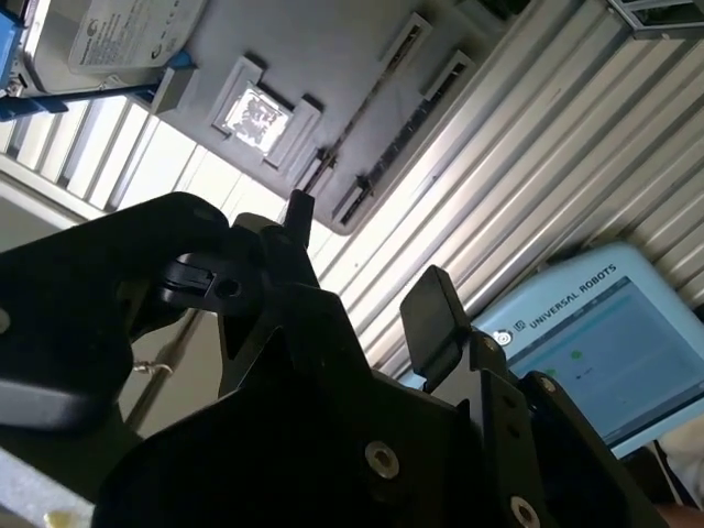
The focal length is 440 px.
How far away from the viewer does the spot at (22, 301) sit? ~2.6 in.
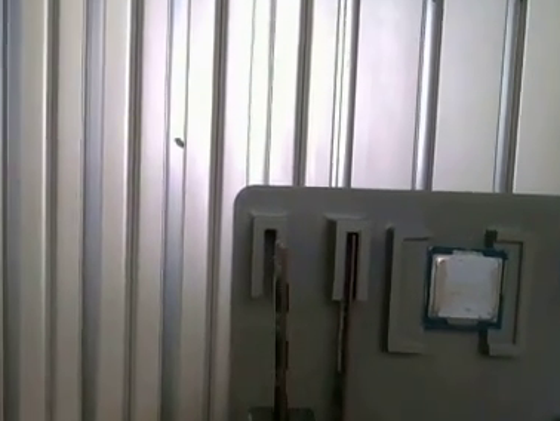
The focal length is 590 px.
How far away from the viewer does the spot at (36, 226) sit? ~10.8 in.
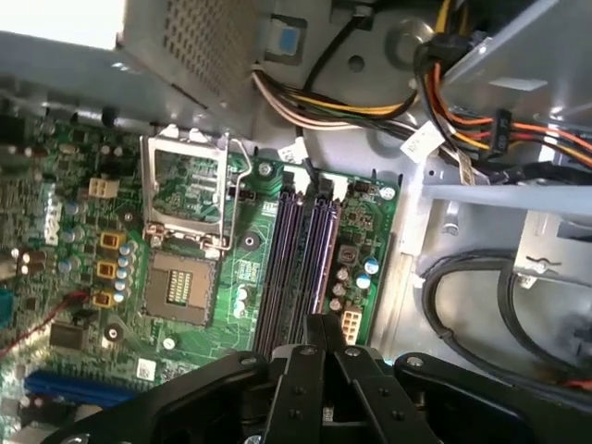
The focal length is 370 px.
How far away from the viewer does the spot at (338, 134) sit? ~8.6 in.
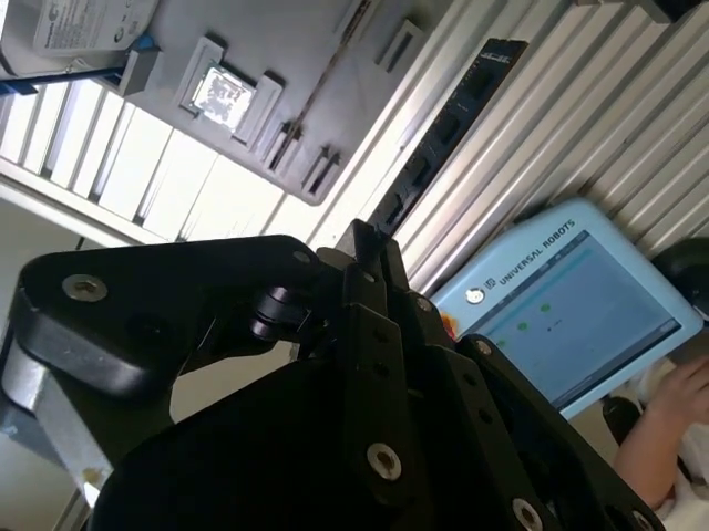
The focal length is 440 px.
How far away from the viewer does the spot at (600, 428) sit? ~31.3 in.
